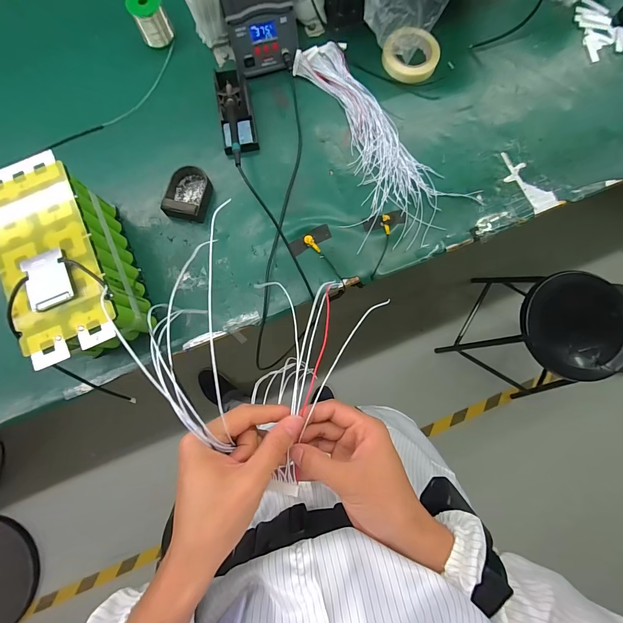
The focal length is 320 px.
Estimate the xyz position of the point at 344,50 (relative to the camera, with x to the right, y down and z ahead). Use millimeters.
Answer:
(71, -550, 684)

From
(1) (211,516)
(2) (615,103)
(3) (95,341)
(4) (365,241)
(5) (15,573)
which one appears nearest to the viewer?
(1) (211,516)

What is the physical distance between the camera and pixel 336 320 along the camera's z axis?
130.0 cm

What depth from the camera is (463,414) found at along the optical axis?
1.298 m

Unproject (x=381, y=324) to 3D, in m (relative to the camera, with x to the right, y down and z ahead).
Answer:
(0.293, 0.056, 1.355)

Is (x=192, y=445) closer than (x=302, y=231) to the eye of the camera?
Yes

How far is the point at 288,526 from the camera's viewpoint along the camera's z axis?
1.013ft

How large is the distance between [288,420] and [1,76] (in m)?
0.982

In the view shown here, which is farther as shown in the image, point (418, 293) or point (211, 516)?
point (418, 293)

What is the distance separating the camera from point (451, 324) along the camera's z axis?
4.222ft

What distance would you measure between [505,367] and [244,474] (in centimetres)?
143.0

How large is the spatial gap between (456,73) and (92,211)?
778 millimetres

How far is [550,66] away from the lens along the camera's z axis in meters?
0.721

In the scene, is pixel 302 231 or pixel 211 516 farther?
pixel 302 231

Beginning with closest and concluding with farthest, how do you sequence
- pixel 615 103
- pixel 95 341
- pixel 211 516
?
1. pixel 211 516
2. pixel 95 341
3. pixel 615 103

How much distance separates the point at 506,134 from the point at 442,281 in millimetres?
666

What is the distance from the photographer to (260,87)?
2.263 ft

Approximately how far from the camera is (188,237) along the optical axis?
63.4cm

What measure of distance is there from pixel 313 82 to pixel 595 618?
34.12 inches

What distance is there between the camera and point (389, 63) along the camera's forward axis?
68.7cm

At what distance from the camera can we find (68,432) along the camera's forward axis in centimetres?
125.7

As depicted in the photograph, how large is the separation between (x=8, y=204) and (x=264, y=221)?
15.44 inches

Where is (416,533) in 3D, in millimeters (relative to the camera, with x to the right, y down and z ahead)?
(79, 167, 244)
